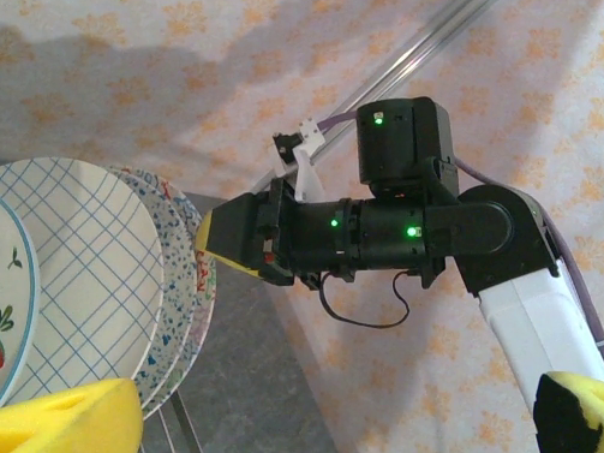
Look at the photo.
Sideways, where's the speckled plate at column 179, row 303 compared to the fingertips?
Left by 12.9 centimetres.
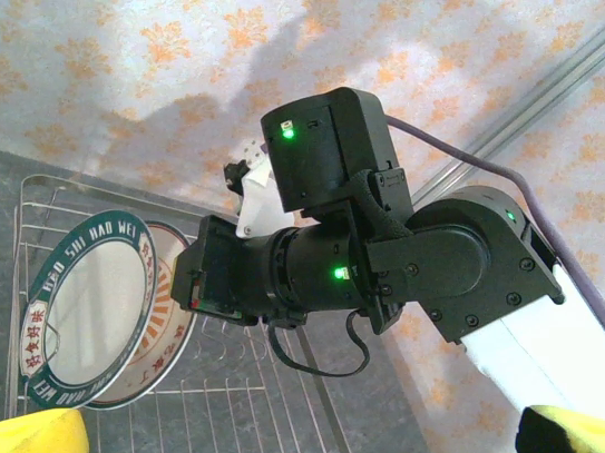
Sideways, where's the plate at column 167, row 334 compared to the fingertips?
Left by 10.9 centimetres.
